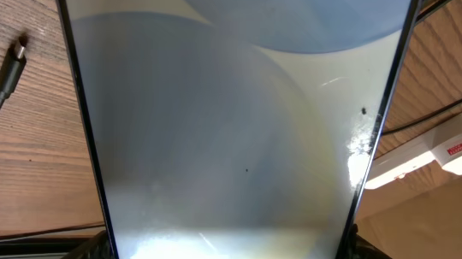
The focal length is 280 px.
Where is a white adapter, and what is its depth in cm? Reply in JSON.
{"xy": [450, 144], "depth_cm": 32.7}
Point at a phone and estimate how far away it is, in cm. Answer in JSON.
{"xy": [235, 83], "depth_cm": 6.7}
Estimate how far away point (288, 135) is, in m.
0.073
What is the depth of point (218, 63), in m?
0.065
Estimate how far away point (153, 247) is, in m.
0.089
